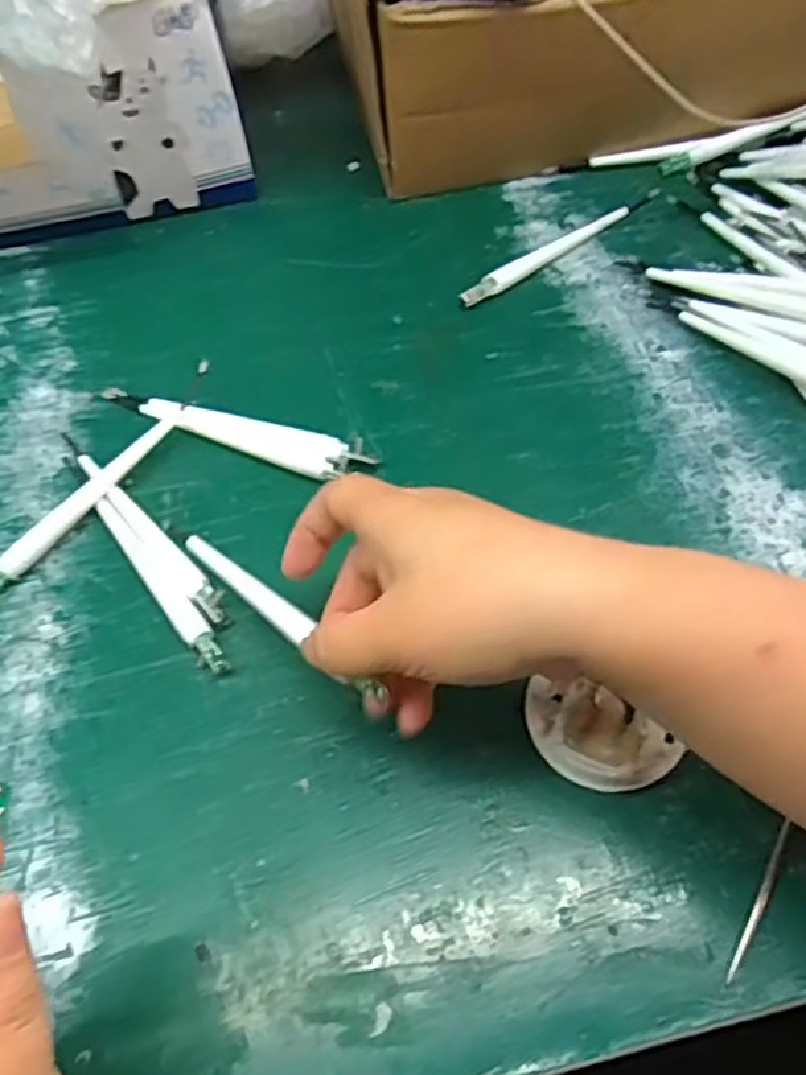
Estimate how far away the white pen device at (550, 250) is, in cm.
49.1
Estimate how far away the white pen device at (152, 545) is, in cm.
37.9
